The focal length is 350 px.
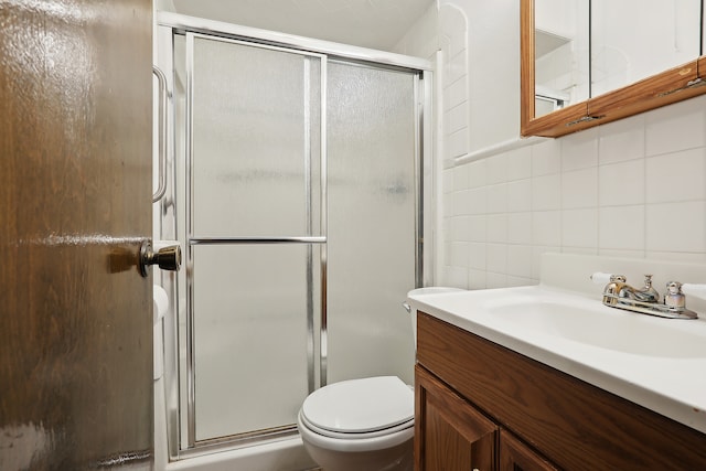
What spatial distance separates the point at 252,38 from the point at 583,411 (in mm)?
1668

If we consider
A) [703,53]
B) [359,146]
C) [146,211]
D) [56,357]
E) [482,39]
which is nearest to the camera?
[56,357]

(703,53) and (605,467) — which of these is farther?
(703,53)

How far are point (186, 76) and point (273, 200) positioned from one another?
0.60m

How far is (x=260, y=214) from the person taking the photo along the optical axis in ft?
5.02

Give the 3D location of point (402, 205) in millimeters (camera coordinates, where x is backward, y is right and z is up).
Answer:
(-1779, 251, 153)

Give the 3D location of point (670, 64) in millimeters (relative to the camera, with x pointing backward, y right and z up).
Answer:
(-750, 685, 369)

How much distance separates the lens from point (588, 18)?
932 mm

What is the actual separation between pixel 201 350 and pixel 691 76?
1.72 meters

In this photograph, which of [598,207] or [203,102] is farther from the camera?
[203,102]

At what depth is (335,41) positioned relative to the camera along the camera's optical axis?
6.97 feet

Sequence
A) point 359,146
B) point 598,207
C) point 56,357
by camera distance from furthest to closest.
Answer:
point 359,146 > point 598,207 > point 56,357

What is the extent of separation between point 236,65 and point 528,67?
1149 mm

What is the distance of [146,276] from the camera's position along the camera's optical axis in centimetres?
57

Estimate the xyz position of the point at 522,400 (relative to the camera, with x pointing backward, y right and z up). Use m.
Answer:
(-0.58, 0.28, -0.28)

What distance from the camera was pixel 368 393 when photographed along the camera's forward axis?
138 cm

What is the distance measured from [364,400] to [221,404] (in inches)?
25.4

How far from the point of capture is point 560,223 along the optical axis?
106cm

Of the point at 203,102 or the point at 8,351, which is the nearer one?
the point at 8,351

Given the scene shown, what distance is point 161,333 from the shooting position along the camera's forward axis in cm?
131

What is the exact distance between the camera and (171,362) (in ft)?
4.58

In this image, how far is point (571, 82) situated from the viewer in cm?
97

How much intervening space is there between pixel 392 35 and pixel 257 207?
1.36m
